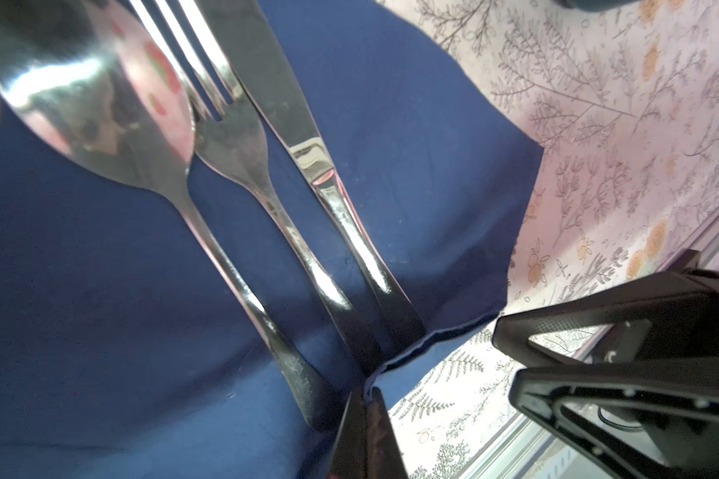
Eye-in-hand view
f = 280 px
**Question:** Which side of the fork seen at (x=230, y=144), right or left from the camera's view, can a gripper come in from sideways with no risk of bumping the spoon seen at (x=76, y=67)?
A) left B) right
**Answer:** B

**Question:** If you guide a person sharing the camera's view toward the spoon seen at (x=76, y=67) by clock directions, with 12 straight ahead, is it closer to 3 o'clock or 9 o'clock?
A) 3 o'clock B) 9 o'clock
**Answer:** B

**Question:** Where would the fork seen at (x=230, y=144) land, top or bottom, once the image is given a quarter-turn counterclockwise?
A) bottom B) top
**Answer:** A

